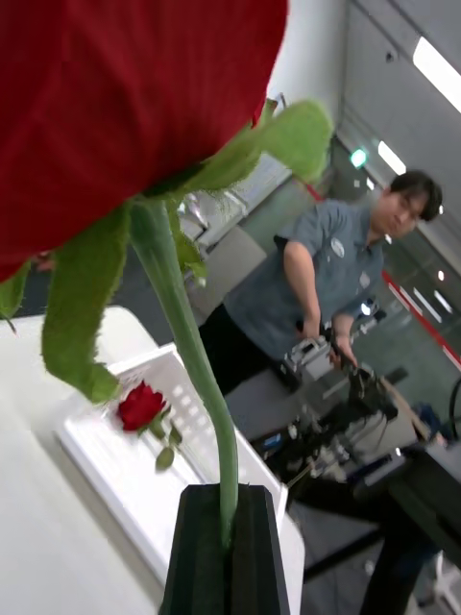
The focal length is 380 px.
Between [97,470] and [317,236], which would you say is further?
[317,236]

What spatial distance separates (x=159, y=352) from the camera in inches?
26.98

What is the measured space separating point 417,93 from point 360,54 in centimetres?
70.5

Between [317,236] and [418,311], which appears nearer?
[317,236]

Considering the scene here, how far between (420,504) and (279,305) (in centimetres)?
102.5

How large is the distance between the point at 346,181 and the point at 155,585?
550.2 centimetres

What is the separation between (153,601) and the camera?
483mm

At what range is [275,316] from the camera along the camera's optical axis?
1.342m

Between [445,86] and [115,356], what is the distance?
336.0 cm

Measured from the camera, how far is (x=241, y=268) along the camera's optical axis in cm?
252.7

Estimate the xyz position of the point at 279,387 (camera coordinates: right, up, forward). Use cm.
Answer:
(57.9, -90.3, 425.2)

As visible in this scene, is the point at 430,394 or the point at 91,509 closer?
the point at 91,509

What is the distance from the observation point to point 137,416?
626 mm

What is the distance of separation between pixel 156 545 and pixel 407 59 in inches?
150.81

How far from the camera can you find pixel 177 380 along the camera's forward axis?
743mm

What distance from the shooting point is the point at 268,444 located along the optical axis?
1.203 meters

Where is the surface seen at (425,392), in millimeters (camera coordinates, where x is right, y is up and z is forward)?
(2416, -1040, 4583)

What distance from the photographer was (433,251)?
4794 millimetres

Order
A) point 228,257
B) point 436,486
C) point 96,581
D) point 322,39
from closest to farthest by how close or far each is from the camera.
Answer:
point 436,486 → point 96,581 → point 228,257 → point 322,39

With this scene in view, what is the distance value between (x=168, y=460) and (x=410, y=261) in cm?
494.3

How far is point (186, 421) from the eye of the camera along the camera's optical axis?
0.742m

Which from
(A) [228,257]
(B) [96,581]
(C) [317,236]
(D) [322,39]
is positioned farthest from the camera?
(D) [322,39]

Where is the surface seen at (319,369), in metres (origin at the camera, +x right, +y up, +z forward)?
(1.270, -0.865, 5.277)
